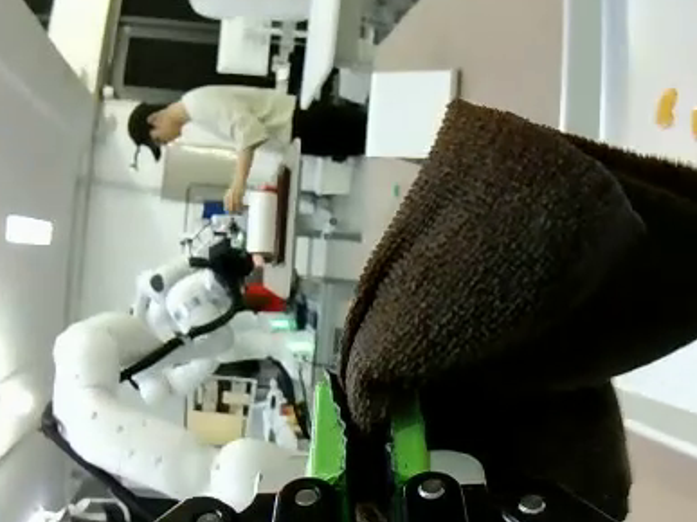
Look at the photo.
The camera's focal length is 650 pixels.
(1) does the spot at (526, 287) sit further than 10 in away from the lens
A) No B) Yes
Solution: A
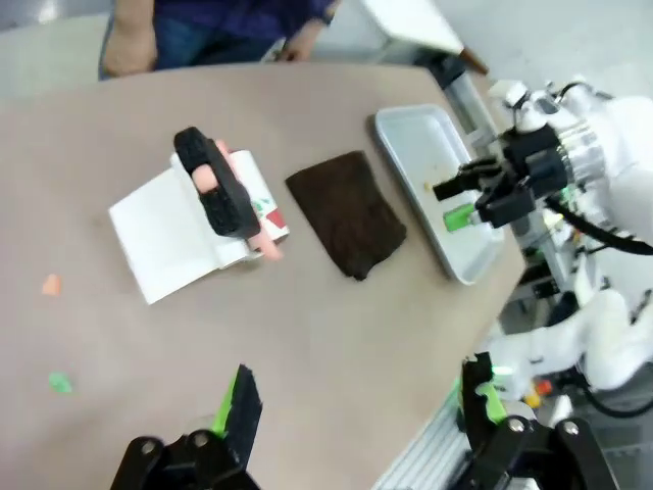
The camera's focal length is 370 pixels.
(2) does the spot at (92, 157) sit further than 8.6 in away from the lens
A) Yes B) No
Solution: A
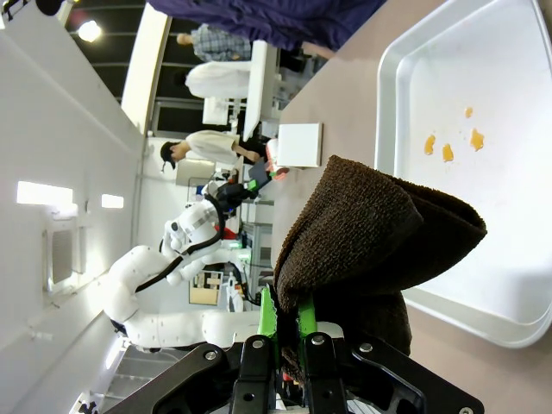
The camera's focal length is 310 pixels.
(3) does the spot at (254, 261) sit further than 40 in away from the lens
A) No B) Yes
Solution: B
